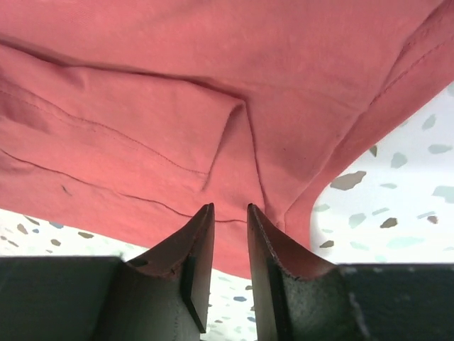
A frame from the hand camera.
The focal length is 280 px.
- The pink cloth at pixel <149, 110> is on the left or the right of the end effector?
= left
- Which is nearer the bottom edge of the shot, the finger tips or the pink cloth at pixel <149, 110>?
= the finger tips
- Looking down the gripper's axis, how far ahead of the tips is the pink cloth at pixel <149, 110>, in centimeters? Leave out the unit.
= 5
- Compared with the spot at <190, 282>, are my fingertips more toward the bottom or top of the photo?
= top
